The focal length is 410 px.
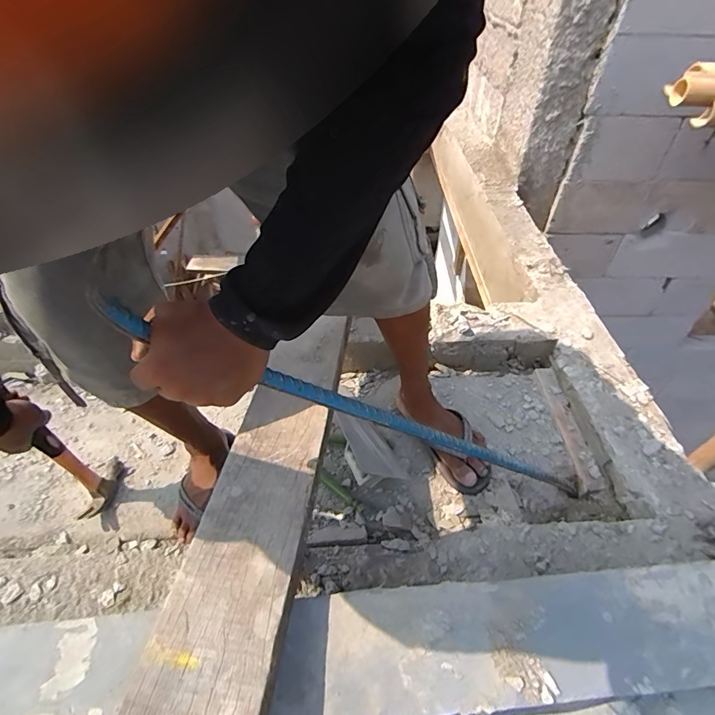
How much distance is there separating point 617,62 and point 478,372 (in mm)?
959

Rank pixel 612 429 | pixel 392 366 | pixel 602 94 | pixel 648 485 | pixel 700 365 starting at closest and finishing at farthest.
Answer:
1. pixel 648 485
2. pixel 612 429
3. pixel 392 366
4. pixel 602 94
5. pixel 700 365

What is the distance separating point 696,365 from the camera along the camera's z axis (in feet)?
6.378

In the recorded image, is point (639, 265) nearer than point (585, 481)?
No

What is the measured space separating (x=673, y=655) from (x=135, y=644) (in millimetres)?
553

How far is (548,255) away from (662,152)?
0.492 meters

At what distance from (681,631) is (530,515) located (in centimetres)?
28.7

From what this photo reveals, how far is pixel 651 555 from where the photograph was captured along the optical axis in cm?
59.0

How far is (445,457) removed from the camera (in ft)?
2.473

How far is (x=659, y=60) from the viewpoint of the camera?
110.4 cm

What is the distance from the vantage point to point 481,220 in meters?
1.417

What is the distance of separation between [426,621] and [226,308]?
388 millimetres

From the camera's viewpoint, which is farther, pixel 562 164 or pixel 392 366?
pixel 562 164

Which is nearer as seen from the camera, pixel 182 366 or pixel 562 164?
pixel 182 366

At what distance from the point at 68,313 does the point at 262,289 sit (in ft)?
0.791

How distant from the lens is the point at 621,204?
1.333m

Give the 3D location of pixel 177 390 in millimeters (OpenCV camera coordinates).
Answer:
(-152, 28, 349)

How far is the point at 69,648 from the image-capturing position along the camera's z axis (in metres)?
0.427

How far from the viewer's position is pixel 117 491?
2.496 ft

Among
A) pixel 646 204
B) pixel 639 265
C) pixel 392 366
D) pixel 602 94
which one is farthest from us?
pixel 639 265

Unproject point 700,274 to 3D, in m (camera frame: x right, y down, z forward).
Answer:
(1.311, -0.318, 1.578)

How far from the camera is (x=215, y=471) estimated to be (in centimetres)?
70.7

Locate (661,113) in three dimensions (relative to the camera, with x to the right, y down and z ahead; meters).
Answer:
(0.867, -0.697, 1.178)
